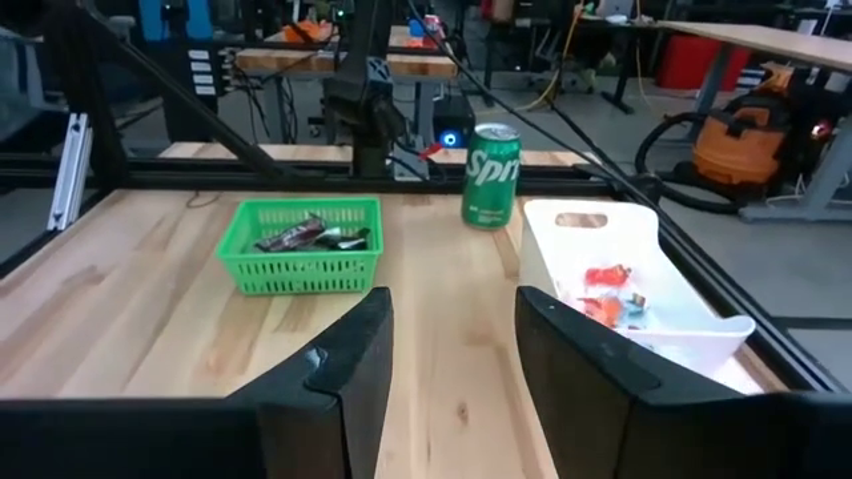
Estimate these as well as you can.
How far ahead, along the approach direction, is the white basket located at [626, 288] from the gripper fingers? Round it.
30 cm
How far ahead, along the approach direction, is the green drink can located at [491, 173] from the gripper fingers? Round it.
40 cm
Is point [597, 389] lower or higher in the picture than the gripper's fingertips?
Lower
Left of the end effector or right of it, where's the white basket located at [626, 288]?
Right
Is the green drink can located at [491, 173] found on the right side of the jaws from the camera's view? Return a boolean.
True
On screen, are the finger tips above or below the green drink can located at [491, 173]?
Below
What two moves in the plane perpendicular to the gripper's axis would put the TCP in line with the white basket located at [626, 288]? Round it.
20 cm right; 15 cm down
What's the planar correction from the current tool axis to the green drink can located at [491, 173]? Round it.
7 cm right; 5 cm down
